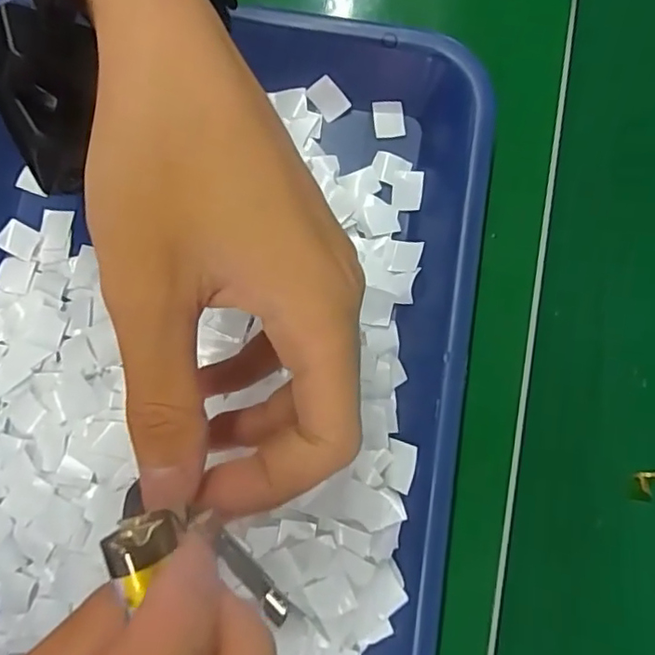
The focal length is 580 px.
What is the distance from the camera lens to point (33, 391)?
275 millimetres

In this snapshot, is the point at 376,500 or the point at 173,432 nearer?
the point at 173,432

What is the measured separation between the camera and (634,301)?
0.920 ft

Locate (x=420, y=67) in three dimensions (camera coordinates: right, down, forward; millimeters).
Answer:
(44, -125, 264)

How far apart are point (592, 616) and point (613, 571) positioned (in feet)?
0.071

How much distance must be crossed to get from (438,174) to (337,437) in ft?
0.591

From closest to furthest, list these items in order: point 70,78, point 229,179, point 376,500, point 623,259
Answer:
point 229,179 < point 70,78 < point 376,500 < point 623,259

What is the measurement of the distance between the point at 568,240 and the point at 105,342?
23.2 centimetres

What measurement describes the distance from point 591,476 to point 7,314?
283 mm

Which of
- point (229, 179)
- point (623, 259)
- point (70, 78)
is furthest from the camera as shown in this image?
point (623, 259)

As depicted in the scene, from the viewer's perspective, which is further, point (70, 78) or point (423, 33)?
point (423, 33)

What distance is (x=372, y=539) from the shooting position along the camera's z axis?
25.2cm

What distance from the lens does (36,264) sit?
0.285 m

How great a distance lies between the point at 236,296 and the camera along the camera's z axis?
151 mm

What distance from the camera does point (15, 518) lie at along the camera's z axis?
270 mm

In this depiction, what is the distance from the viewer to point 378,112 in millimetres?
287

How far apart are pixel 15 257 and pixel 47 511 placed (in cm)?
11.9

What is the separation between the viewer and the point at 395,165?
0.283m

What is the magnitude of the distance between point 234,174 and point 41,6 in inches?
3.66

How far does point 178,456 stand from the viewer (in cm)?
15.5

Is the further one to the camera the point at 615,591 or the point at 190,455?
the point at 615,591

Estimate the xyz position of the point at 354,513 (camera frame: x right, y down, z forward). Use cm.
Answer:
(1.2, 7.7, 25.2)

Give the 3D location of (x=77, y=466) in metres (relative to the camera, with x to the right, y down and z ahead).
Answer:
(-0.110, 0.061, 0.270)
